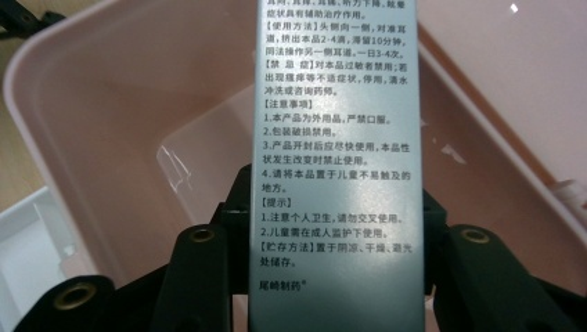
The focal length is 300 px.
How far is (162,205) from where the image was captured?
0.727ft

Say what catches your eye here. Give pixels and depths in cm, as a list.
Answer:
- carton (335,139): 7.1 cm
- pink box (104,139): 17.8 cm

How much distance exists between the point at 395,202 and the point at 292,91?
0.035 m

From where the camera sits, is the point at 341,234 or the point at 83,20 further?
the point at 83,20

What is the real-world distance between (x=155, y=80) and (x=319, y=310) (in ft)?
0.576

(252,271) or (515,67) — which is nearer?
(252,271)

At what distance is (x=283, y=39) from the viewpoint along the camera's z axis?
0.073m

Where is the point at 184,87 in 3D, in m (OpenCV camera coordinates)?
(-0.076, -0.055, 0.211)

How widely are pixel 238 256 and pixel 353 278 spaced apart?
0.095 feet

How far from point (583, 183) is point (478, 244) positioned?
0.814 ft

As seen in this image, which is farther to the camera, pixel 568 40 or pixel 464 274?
pixel 568 40

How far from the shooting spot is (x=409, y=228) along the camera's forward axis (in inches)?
2.70

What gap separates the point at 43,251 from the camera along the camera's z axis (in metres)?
0.235

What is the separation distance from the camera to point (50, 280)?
0.756ft

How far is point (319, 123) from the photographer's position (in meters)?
0.071

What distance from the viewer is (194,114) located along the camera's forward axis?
246 millimetres

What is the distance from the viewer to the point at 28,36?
188 millimetres

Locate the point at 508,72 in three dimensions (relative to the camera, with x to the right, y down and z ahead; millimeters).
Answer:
(185, -80, 256)
